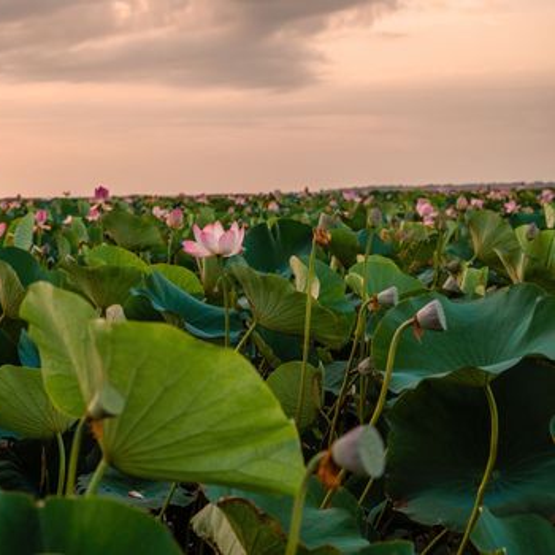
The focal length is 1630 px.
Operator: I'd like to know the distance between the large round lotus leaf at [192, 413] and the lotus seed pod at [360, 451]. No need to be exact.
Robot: roughly 0.3 m
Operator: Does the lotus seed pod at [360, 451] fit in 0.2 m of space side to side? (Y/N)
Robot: Y
